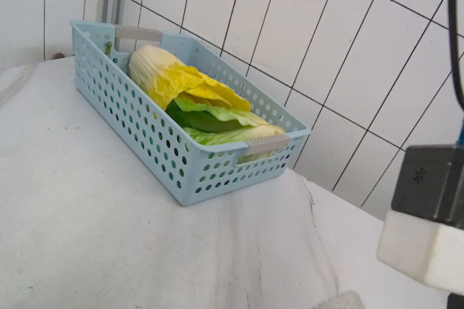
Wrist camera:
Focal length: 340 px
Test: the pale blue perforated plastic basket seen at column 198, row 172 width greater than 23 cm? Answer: yes
